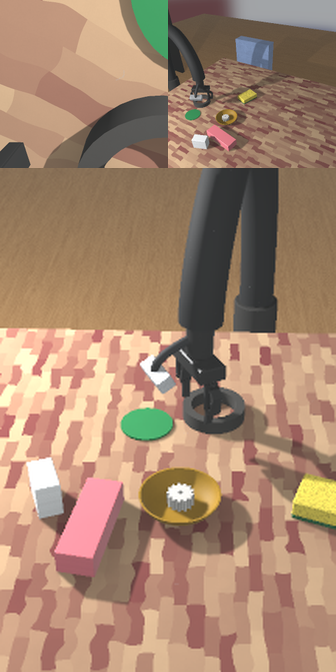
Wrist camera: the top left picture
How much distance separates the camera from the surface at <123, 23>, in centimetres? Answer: 10.7 centimetres from the camera.
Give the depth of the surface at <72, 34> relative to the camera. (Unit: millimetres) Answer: About 115 millimetres from the camera.
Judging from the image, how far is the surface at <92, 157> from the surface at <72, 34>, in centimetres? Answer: Around 6.8 centimetres.
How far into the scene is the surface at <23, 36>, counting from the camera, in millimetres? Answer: 121 millimetres or so.
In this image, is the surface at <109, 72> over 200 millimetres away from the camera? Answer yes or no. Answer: no
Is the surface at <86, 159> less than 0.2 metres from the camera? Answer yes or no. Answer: yes
